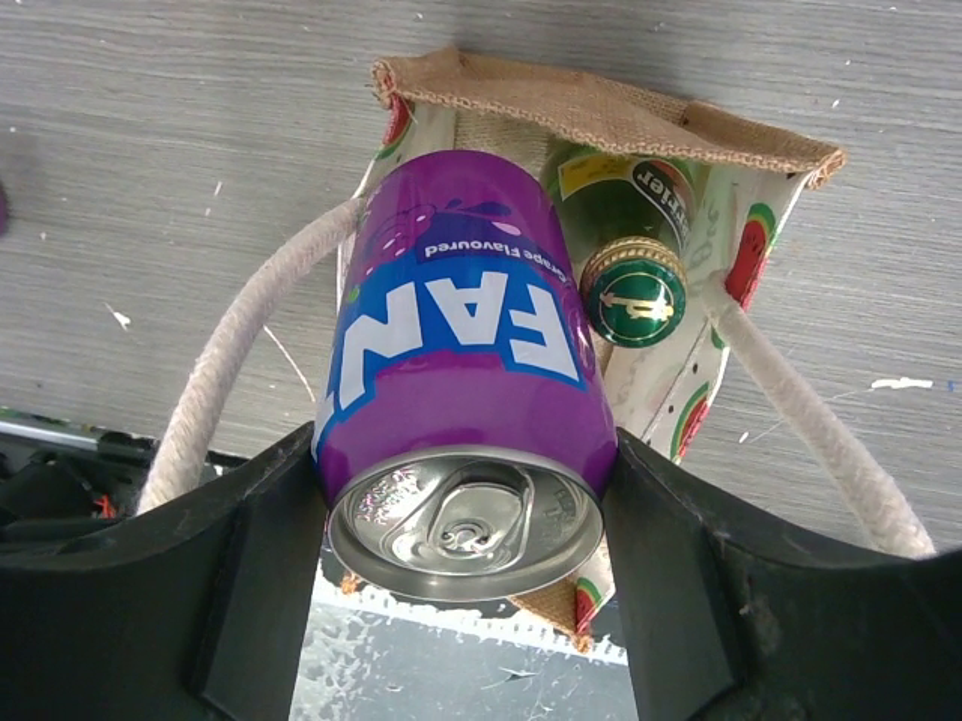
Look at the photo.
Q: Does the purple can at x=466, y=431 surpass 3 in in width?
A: Nope
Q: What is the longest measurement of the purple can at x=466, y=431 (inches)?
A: 4.7 in
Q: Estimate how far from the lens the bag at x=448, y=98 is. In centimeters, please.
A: 17.0 cm
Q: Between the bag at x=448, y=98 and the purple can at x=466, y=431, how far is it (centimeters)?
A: 11.1 cm
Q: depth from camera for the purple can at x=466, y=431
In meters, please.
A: 0.104 m
